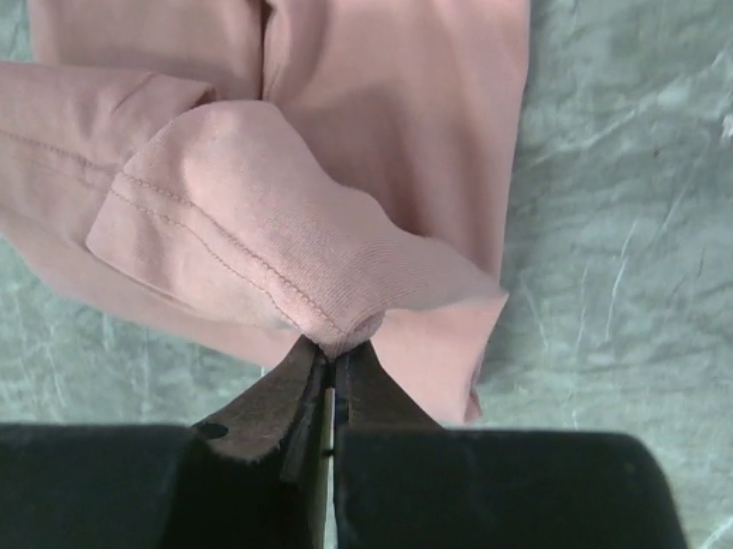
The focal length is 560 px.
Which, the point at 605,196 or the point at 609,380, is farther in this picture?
the point at 609,380

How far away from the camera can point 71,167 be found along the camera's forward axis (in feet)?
0.57

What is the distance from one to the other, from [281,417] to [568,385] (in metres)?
0.18

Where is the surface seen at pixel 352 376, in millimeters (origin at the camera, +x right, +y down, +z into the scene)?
(-3, 18, 100)

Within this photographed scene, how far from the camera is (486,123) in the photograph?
190mm

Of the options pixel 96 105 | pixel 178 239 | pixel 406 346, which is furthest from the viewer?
pixel 406 346

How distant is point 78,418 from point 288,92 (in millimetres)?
288

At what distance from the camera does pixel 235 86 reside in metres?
0.21

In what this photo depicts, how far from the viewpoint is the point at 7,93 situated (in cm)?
17.5

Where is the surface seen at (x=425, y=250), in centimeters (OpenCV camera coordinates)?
(1.6, -0.7, 15.5)

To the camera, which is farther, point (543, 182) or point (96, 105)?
point (543, 182)

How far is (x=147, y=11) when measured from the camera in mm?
217

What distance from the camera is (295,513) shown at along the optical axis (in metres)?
0.06

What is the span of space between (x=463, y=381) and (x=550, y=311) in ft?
0.15

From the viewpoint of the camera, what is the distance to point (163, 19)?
0.21 metres

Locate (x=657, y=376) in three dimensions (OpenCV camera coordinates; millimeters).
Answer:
(113, 40, 218)

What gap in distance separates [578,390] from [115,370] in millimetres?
263

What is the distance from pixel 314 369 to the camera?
104mm

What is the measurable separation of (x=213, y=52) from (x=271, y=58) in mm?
25

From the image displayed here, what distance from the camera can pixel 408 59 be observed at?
190 mm

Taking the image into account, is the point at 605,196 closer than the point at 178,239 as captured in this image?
No

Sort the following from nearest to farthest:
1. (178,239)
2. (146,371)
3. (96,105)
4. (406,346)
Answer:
(178,239), (96,105), (406,346), (146,371)

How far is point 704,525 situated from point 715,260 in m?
0.12
